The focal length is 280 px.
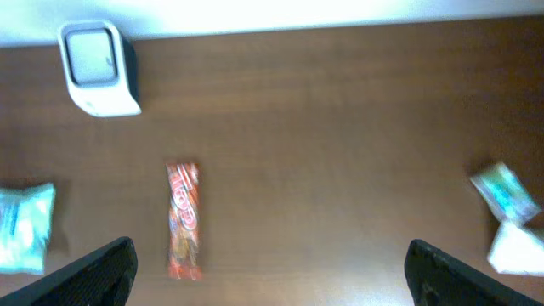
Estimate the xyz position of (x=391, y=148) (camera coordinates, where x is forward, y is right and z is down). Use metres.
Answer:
(0.472, 0.209, -0.006)

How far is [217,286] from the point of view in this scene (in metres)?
0.427

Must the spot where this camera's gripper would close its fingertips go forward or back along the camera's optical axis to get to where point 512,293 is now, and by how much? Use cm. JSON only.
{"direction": "back", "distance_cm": 3.4}

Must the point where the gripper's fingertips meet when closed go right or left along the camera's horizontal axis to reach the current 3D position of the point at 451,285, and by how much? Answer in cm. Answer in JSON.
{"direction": "right", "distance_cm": 4.8}

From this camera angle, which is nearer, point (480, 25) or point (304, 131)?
point (304, 131)

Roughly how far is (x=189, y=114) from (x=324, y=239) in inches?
12.21

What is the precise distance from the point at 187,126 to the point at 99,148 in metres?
0.155

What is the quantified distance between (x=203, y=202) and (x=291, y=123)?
0.199 metres

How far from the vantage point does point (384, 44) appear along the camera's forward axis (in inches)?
20.11

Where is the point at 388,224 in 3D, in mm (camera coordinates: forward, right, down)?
(447, 194, 119)

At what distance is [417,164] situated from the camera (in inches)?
18.40

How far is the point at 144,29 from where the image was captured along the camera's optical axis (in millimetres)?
485

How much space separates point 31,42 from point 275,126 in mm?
465

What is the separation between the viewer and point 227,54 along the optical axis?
504 mm

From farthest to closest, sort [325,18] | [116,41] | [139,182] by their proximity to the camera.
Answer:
[325,18] > [139,182] > [116,41]

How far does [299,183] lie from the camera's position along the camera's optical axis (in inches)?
18.08

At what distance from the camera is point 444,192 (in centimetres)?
45.8

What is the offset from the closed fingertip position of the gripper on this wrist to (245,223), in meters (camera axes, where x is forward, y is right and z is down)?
(0.351, -0.039, 0.080)

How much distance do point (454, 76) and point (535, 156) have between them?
7.58 inches

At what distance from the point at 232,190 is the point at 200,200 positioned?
5.5 centimetres

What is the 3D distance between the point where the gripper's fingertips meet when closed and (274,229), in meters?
0.361

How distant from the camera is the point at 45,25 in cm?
44.6

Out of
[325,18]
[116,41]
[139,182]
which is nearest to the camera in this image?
[116,41]

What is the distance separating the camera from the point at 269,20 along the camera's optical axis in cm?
49.0

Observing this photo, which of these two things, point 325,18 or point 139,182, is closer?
point 139,182

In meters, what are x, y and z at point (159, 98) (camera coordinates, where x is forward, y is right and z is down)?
(0.487, -0.195, -0.095)

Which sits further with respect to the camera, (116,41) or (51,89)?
(51,89)
